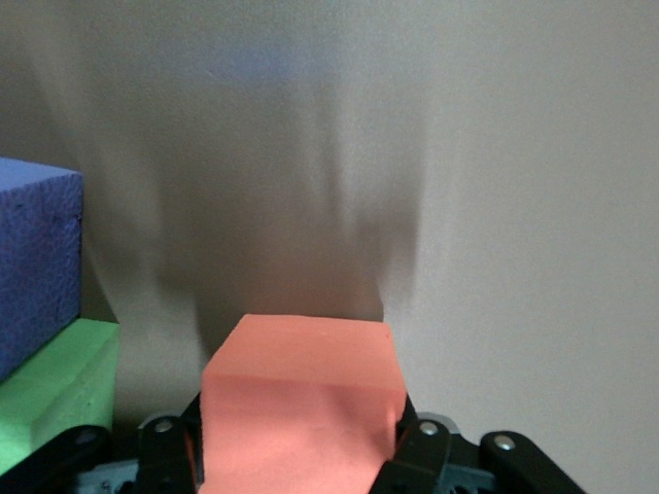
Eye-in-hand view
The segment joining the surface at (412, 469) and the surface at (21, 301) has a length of 12.2 centimetres.
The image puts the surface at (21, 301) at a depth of 12.1 centimetres.
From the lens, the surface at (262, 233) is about 15.8 centimetres away.
